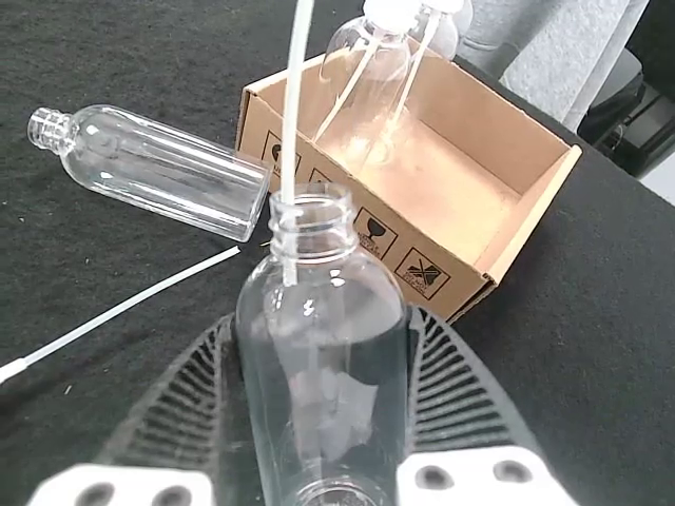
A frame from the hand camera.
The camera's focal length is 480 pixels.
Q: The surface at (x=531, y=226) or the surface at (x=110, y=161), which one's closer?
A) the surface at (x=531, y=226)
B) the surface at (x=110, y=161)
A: B
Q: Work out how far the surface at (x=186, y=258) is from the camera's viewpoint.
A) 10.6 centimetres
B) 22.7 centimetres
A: B
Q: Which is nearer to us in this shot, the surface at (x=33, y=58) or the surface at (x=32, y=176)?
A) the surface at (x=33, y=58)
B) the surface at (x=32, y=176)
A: B
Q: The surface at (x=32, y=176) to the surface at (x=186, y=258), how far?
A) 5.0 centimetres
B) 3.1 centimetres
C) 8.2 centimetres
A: C
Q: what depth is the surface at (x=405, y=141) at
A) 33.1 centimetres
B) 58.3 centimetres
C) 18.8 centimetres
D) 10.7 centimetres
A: A
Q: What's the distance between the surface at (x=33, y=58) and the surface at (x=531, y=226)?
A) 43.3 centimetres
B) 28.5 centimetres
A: B
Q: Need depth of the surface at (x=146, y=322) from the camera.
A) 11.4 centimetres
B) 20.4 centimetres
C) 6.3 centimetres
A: B
